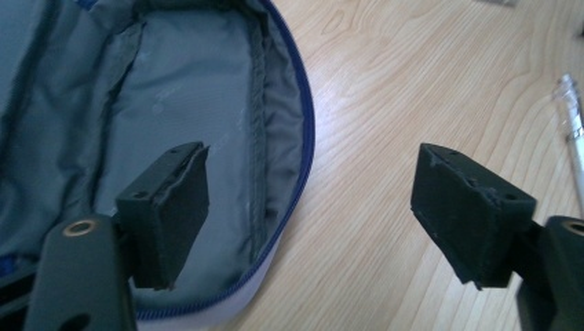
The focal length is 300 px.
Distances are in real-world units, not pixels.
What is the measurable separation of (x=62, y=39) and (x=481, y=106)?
0.989ft

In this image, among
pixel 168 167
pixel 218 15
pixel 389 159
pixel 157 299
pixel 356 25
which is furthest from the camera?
pixel 356 25

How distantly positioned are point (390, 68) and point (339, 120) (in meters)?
0.07

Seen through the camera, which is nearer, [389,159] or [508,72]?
[389,159]

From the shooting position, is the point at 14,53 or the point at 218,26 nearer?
the point at 14,53

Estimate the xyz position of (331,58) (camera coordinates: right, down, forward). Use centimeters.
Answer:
(3.1, -8.5, 23.8)

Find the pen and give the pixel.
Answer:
(570, 130)

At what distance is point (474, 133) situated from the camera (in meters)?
0.23

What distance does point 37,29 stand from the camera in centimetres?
17.7

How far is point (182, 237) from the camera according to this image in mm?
84

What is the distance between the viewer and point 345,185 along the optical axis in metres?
0.20

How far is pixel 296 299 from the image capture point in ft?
0.54

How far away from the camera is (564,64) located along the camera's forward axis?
27.1 centimetres

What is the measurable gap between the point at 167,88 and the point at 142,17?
69mm

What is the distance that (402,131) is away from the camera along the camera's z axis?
219mm

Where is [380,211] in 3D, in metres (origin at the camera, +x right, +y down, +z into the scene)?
(0.057, 0.030, 0.193)

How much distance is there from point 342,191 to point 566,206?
0.17 meters

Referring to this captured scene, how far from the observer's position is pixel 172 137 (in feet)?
0.62
